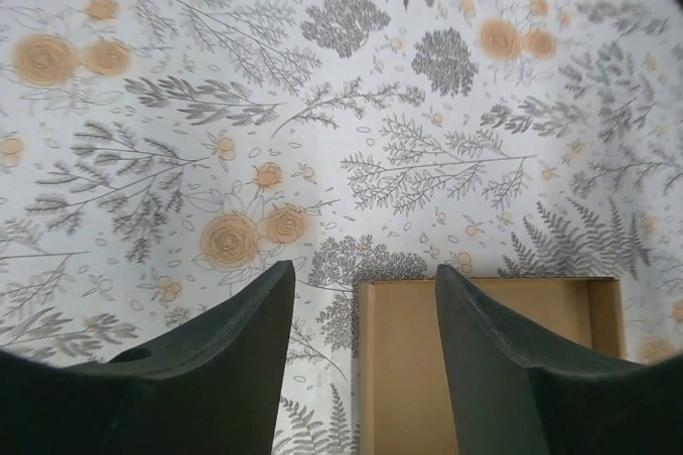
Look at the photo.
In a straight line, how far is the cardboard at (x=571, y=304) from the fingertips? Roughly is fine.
Around 27 centimeters

